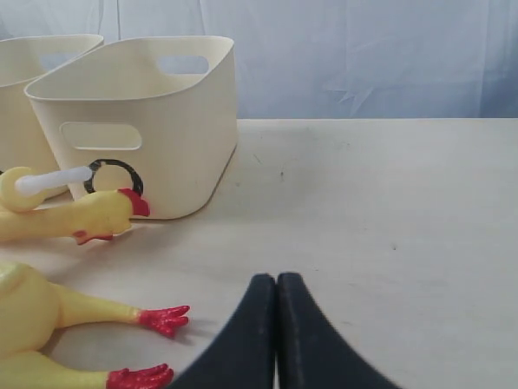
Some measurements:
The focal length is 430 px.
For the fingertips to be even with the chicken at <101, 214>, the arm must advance 0.275 metres.
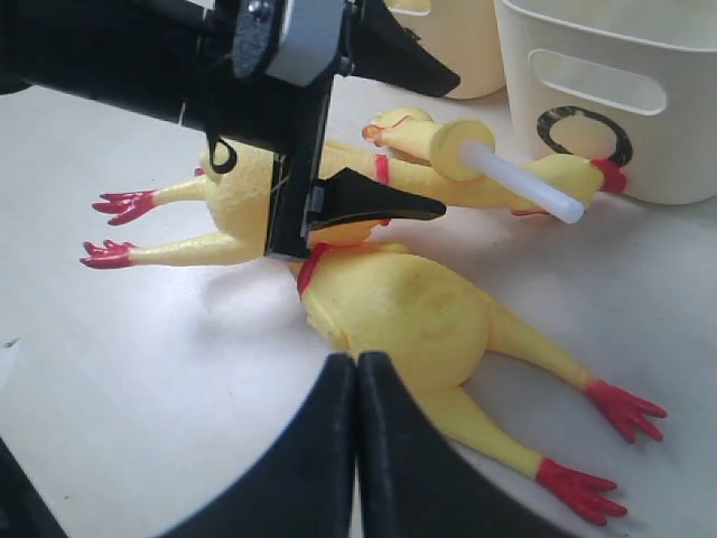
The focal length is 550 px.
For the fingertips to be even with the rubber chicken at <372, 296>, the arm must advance 0.190 metres.
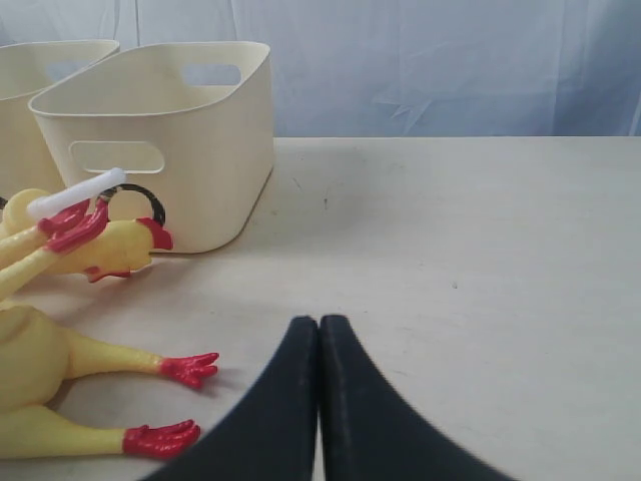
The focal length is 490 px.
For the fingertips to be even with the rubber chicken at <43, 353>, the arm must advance 0.161 metres.
